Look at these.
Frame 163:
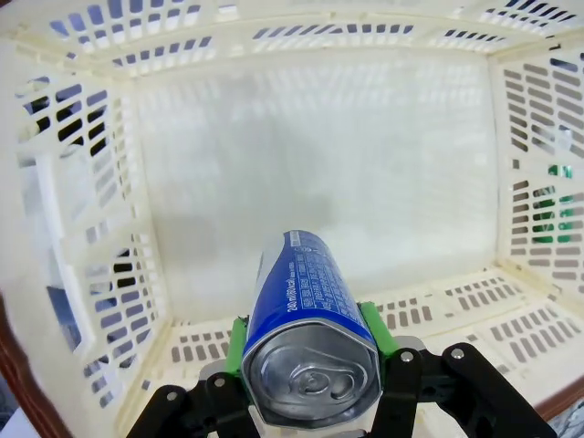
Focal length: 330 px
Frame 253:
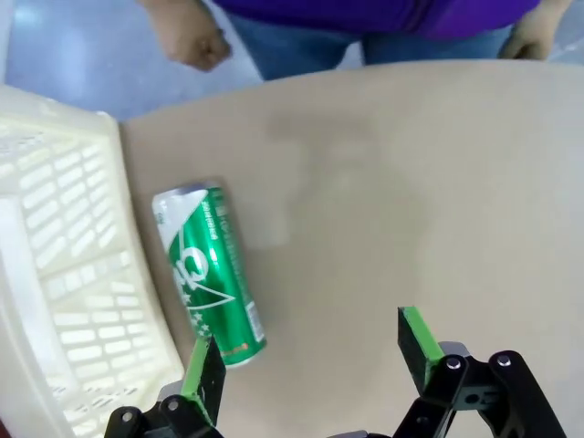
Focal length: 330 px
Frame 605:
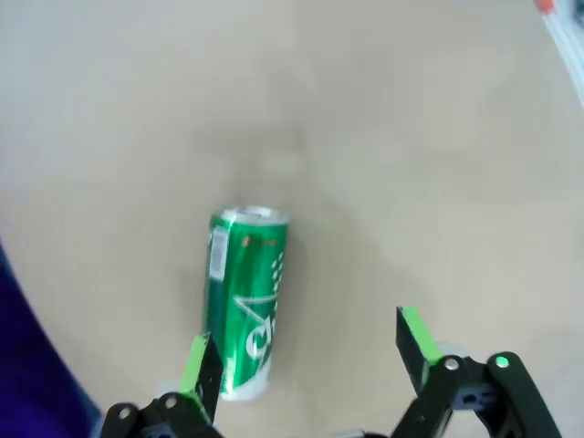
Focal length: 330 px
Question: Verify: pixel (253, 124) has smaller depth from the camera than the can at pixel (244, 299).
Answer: No

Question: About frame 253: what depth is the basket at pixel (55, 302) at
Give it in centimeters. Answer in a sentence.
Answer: Its depth is about 15.2 centimetres.

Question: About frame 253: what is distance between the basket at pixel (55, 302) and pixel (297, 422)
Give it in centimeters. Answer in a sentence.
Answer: They're about 24.3 centimetres apart.

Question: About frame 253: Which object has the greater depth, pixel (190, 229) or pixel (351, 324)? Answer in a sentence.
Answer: Pixel (351, 324) is the more distant one.

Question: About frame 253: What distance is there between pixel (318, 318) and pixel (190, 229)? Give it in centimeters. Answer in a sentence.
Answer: I get 13.0 centimetres.

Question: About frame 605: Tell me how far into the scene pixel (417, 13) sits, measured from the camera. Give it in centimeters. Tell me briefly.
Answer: 21.7 centimetres, roughly.

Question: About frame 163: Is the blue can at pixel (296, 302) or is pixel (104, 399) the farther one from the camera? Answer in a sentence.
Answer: It's pixel (104, 399).

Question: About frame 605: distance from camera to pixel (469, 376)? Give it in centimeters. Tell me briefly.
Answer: Approximately 8.7 centimetres.

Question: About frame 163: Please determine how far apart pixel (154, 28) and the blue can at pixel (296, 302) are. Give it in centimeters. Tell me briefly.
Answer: Straight line: 17.0 centimetres.

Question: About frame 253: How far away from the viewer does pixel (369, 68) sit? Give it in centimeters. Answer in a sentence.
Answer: The camera is 24.7 centimetres from pixel (369, 68).

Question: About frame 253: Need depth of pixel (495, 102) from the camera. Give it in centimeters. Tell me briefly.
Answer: 24.5 centimetres, roughly.

